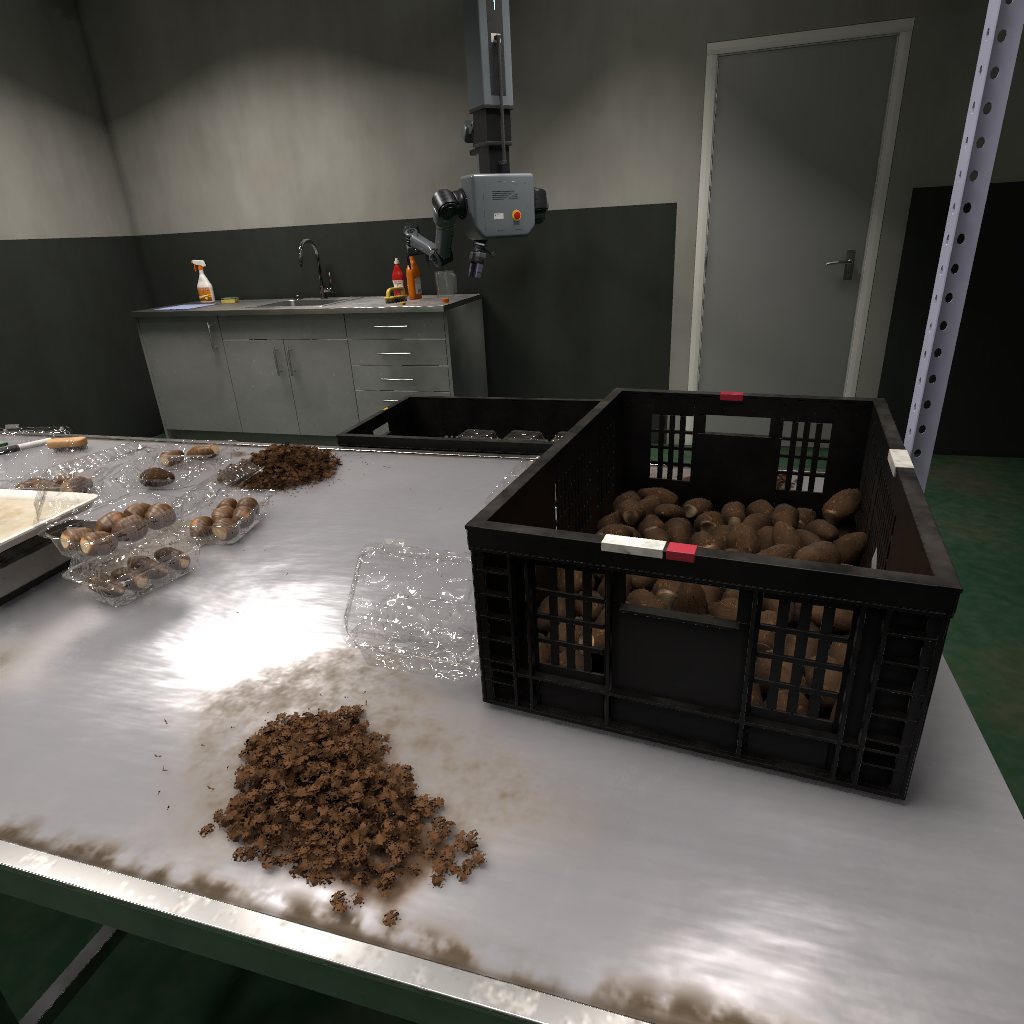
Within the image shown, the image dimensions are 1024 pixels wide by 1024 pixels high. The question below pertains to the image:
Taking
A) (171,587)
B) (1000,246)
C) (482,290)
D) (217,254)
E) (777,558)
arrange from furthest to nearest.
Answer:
(217,254)
(482,290)
(1000,246)
(171,587)
(777,558)

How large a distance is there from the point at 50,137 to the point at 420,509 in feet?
14.227

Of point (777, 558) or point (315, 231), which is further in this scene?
point (315, 231)

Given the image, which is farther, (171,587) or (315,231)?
(315,231)

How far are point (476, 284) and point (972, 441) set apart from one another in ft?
9.594

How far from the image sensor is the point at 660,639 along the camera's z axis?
0.623 metres

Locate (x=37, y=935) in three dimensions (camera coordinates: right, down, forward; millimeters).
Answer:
(-961, 857, 1335)

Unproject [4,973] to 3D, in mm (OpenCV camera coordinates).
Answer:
(-976, 887, 1267)

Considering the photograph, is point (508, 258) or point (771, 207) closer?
point (771, 207)

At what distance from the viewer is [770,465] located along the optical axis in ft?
3.557

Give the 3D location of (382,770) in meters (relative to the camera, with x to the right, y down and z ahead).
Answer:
(-0.128, 0.255, 0.650)

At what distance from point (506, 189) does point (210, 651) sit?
2.765 meters

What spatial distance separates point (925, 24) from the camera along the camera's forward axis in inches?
117.04

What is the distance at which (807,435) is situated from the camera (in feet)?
3.427

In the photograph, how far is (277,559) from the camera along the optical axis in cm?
109.6

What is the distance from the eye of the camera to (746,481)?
1109 mm

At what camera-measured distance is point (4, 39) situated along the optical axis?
3.654 metres

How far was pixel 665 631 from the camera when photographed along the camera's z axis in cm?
61.8

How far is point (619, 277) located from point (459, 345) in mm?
993

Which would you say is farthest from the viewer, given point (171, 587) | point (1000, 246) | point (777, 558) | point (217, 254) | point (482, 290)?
point (217, 254)

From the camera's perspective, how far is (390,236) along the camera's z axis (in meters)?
4.046

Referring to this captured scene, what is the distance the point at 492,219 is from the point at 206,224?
240.9 centimetres

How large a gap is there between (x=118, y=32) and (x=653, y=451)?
4.150m
